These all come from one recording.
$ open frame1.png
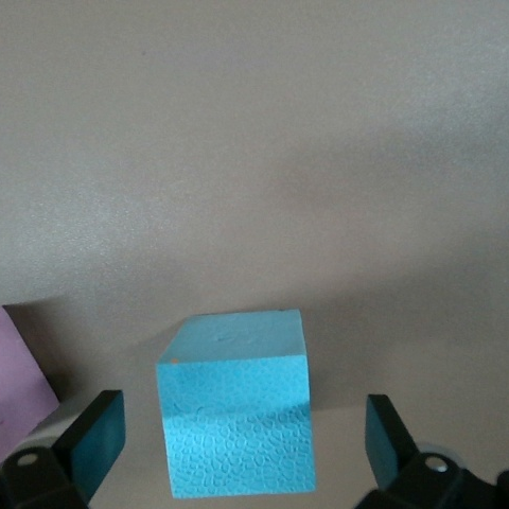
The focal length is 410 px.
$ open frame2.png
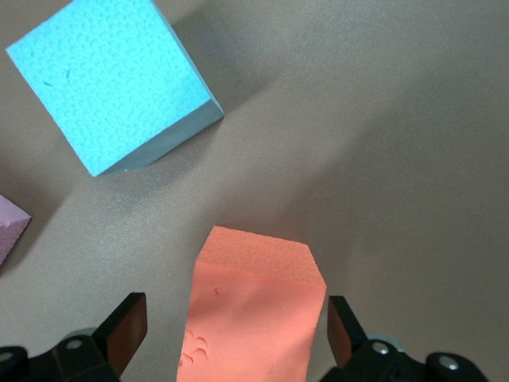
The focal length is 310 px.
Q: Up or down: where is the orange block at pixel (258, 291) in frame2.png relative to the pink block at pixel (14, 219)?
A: down
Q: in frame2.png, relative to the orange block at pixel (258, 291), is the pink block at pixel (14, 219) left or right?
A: left
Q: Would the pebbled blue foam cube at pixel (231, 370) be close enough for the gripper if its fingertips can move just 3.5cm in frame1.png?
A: Yep
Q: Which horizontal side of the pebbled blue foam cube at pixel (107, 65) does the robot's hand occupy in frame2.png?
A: right
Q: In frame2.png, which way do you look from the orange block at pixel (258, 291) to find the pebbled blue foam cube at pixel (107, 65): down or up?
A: up
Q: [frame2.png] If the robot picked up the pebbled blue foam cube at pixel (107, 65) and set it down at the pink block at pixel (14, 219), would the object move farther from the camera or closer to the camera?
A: farther
